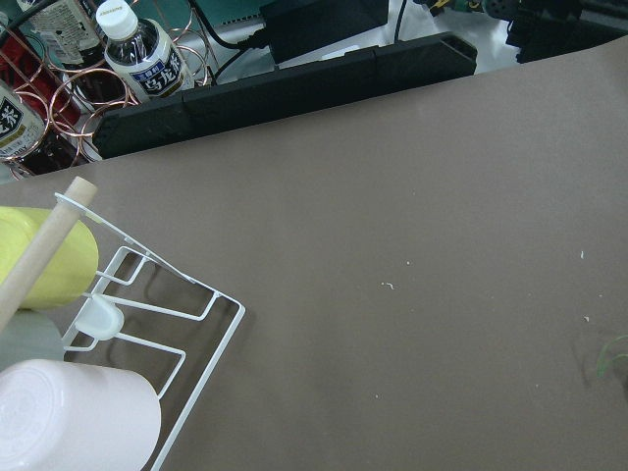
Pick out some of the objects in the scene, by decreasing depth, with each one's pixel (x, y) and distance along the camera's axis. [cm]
- black power adapter: [293, 27], 57.5 cm
- copper wire basket: [53, 119], 47.4 cm
- dark glass bottle: [68, 28], 46.7 cm
- dark glass bottle: [25, 148], 46.0 cm
- bottle with white cap: [138, 50], 40.4 cm
- yellow cup: [73, 268], 31.3 cm
- white wire rack: [89, 327], 24.1 cm
- white cup: [55, 415], 22.4 cm

